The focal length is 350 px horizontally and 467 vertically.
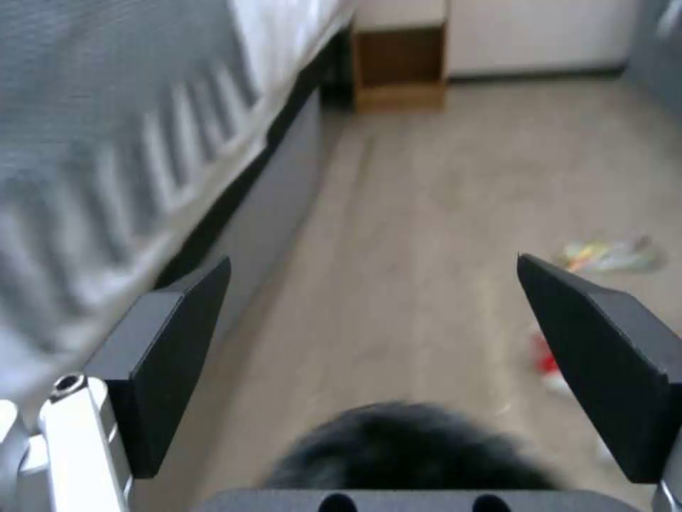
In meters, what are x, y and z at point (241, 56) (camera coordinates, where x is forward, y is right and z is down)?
(0.554, -0.163, -0.243)

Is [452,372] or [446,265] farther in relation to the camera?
[446,265]

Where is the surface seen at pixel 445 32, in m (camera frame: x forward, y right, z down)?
(1.427, 0.420, -0.703)

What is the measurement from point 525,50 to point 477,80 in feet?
0.750

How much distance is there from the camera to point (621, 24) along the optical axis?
1551 mm

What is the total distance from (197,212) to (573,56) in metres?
1.854

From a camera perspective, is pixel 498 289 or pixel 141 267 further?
pixel 498 289

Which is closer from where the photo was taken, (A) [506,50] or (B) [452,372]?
(B) [452,372]

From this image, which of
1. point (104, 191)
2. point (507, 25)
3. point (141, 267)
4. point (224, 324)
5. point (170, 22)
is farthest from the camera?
point (507, 25)

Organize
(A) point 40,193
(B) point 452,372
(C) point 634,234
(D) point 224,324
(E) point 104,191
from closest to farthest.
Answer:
(A) point 40,193 < (E) point 104,191 < (B) point 452,372 < (D) point 224,324 < (C) point 634,234

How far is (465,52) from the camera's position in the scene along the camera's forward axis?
67.60 inches

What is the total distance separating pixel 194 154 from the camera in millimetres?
458

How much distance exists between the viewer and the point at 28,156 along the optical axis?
0.863ft

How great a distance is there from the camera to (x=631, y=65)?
1545 millimetres

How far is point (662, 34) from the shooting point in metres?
1.308

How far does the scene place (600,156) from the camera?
113.5 cm

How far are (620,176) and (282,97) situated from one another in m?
1.003

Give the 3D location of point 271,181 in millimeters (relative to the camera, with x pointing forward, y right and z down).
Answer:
(847, -174, -143)

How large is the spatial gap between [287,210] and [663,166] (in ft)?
3.739

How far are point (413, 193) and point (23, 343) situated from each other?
3.182ft

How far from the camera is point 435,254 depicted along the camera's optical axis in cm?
86.7

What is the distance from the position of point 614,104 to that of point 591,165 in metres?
0.537

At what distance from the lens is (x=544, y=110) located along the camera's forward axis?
1454mm
